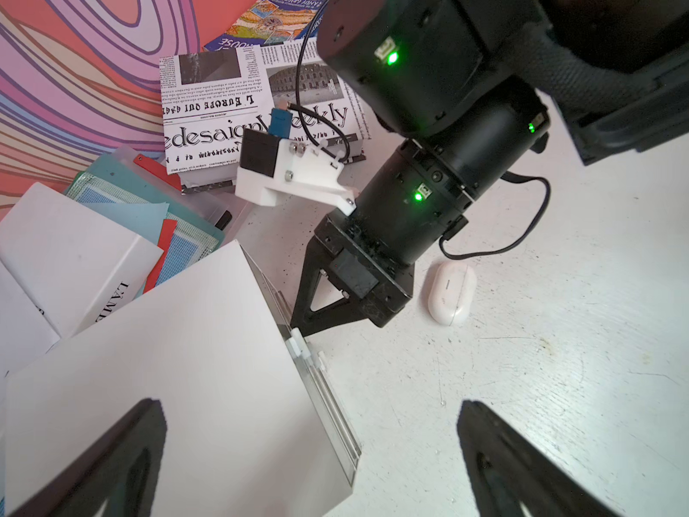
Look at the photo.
1. What lateral offset do the fingertips have to make up to be aligned with the drawer near <178, 379>?
left by 8.5 cm
2. Along the approach direction, how far must the gripper still advance to reach the drawer near <178, 379>?
5.7 cm
